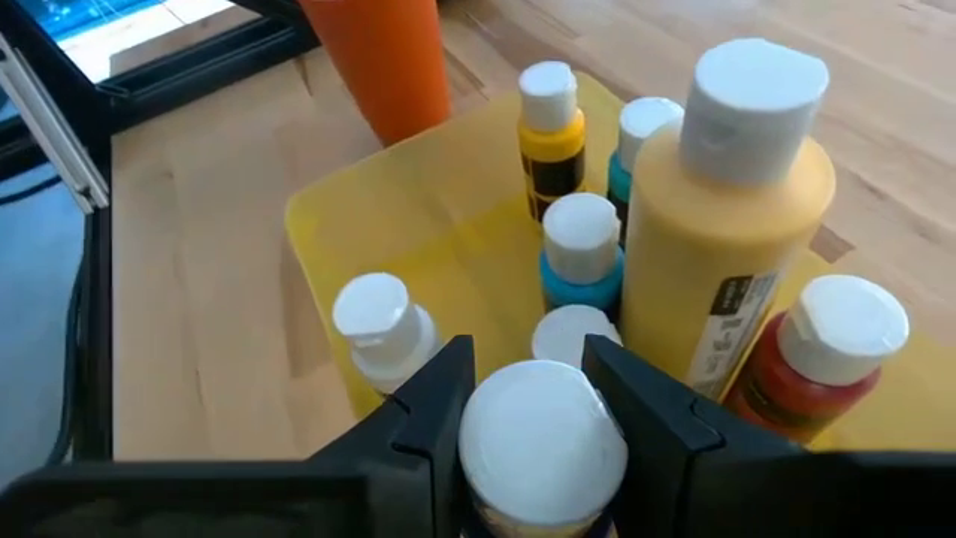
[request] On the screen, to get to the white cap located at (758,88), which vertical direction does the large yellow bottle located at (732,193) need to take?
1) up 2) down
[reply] 1
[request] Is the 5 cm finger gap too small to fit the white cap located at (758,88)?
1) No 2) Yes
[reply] 1
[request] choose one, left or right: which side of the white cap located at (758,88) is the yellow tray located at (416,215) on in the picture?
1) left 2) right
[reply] 1
